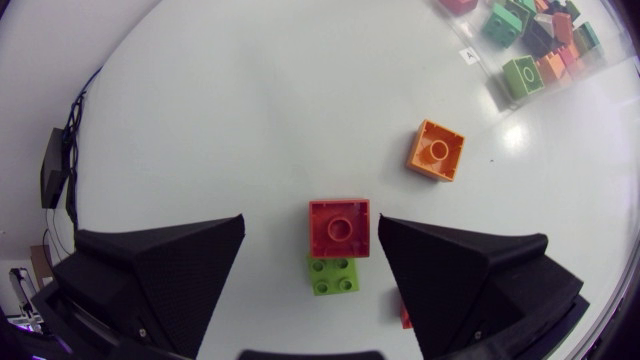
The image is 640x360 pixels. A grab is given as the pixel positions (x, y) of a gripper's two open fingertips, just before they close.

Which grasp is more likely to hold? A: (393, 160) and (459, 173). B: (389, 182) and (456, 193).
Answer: A

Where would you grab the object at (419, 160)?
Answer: [[397, 140], [462, 168]]

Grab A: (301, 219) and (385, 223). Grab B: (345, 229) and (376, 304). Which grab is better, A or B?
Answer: A

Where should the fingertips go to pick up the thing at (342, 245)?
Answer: [[302, 222], [384, 221]]

